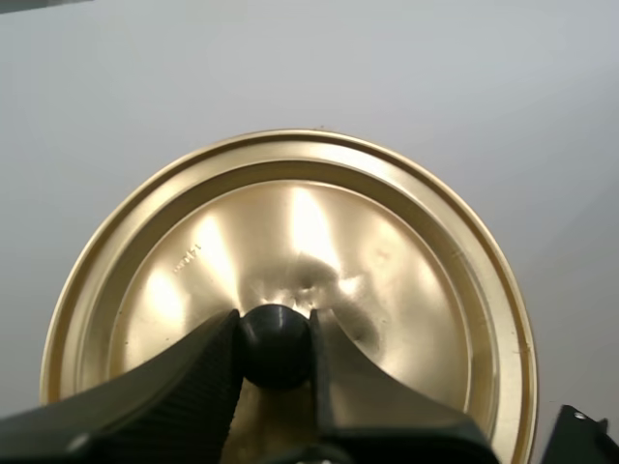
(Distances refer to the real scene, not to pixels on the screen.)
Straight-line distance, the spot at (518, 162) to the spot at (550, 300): two hundred ten millimetres.
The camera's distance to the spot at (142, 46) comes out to four hundred fifty-seven millimetres.
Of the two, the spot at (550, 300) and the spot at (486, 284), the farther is the spot at (550, 300).
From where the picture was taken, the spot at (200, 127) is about four hundred seventy-five millimetres away.
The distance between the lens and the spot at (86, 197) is four hundred seventy-one millimetres.
